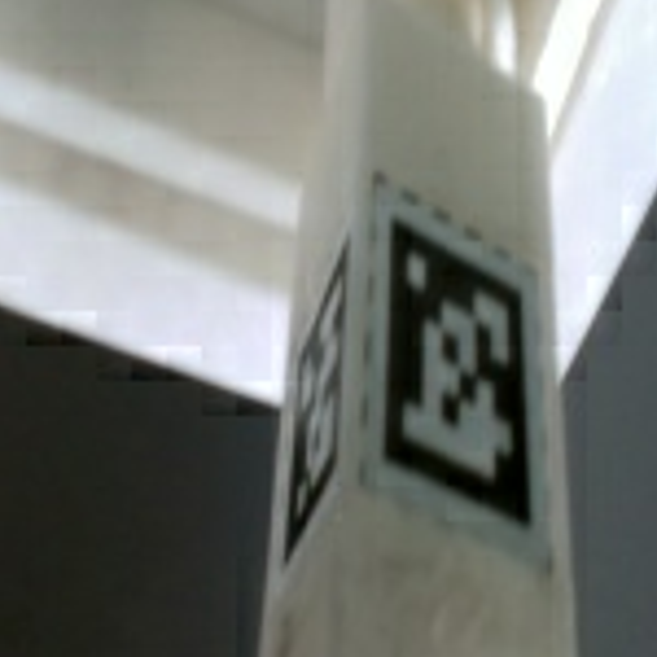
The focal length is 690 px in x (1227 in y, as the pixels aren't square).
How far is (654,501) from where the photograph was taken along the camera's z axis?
0.219m

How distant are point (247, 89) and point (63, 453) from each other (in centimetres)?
11.2

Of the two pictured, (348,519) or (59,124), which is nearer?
(348,519)

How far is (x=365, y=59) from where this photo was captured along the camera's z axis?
0.101 meters

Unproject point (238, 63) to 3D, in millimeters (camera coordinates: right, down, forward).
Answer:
(-19, -31, 145)

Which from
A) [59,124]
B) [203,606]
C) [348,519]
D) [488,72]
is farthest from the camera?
[203,606]

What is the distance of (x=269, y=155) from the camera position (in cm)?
13.7

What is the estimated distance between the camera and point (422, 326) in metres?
0.089

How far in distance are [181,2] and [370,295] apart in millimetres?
78

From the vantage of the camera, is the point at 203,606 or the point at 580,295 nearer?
the point at 580,295

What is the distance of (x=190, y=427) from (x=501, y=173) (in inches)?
5.17

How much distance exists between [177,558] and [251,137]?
0.128 metres

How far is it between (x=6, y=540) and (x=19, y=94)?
140 millimetres

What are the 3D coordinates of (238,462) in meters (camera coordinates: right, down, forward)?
(-0.028, 0.024, 0.217)

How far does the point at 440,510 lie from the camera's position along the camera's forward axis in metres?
0.081

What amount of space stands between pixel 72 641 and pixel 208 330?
0.154m

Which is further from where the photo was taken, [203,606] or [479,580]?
[203,606]

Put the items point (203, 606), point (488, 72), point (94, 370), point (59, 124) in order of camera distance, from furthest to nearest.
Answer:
point (203, 606)
point (94, 370)
point (59, 124)
point (488, 72)

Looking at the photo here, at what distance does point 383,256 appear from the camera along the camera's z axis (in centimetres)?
9.0

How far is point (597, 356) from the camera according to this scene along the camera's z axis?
191mm

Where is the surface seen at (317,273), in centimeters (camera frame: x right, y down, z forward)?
(-0.2, -0.5, 10.5)

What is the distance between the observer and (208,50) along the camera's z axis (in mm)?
144

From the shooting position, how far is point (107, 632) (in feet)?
0.868
